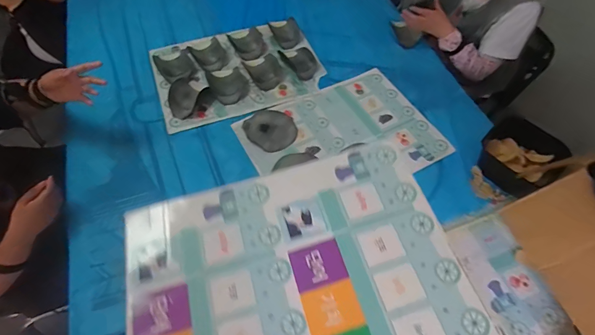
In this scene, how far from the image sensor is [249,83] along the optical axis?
110.4 cm

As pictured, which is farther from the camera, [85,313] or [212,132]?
[212,132]

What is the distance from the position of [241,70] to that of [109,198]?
57.7 cm

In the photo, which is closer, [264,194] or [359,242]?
[359,242]

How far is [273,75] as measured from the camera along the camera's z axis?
112.0cm

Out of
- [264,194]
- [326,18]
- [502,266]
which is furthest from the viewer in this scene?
[326,18]

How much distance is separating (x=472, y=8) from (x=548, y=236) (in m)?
0.977

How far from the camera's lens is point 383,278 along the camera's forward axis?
0.542 metres

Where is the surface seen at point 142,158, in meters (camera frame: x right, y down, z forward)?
(-0.447, -0.027, 0.958)

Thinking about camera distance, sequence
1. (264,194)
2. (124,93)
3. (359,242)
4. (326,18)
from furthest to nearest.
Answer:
(326,18)
(124,93)
(264,194)
(359,242)

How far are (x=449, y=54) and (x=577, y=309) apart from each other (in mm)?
900

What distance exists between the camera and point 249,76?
112.0cm

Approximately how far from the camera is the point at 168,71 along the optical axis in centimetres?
112.4

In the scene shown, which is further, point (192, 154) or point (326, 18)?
point (326, 18)

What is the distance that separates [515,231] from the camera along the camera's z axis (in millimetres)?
689

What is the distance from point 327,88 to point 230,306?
0.781 m

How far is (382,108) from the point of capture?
3.517 feet

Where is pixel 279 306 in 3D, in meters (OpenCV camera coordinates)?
(-0.030, 0.225, 0.539)

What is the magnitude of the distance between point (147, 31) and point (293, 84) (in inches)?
26.04

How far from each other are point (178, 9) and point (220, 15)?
18.4cm

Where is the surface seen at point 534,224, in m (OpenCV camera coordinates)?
(0.474, 0.115, 0.665)

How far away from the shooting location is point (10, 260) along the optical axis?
764 millimetres

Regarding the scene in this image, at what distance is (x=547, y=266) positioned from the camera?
65.2 centimetres
